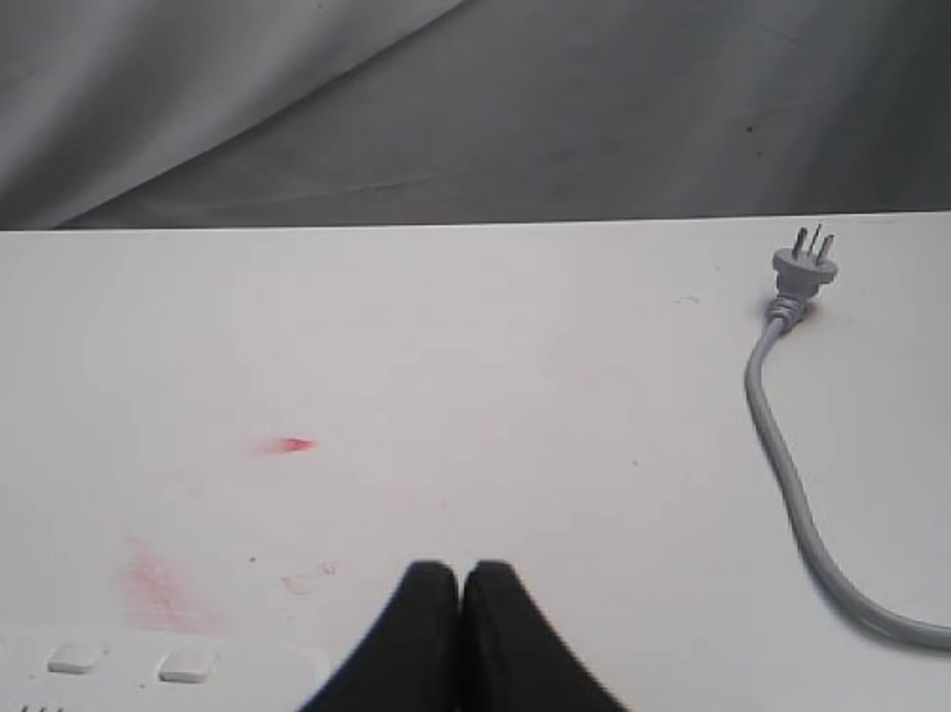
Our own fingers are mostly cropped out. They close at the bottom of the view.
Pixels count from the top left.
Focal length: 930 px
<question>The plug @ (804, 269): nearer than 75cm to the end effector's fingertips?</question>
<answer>Yes</answer>
